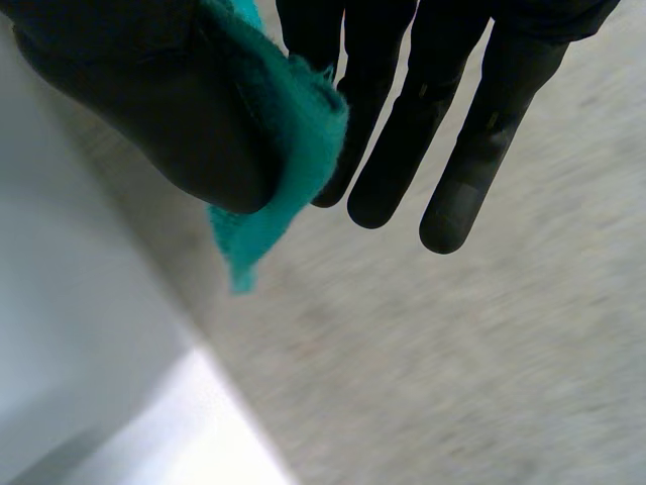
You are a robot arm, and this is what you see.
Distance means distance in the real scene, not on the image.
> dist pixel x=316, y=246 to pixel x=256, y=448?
28.1 centimetres
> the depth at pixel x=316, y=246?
54.8 centimetres
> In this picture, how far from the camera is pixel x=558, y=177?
50.7 centimetres
